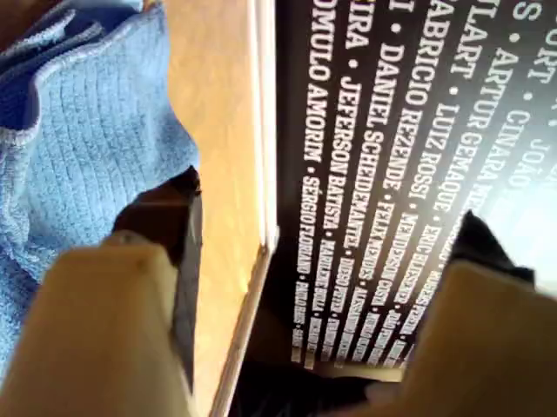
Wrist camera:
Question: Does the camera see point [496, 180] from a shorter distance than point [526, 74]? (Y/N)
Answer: N

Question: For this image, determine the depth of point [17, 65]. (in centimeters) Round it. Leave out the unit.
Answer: 16

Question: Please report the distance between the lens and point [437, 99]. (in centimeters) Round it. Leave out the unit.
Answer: 60

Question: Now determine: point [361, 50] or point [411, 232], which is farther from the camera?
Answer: point [411, 232]

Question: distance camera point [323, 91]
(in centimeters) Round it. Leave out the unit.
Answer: 64

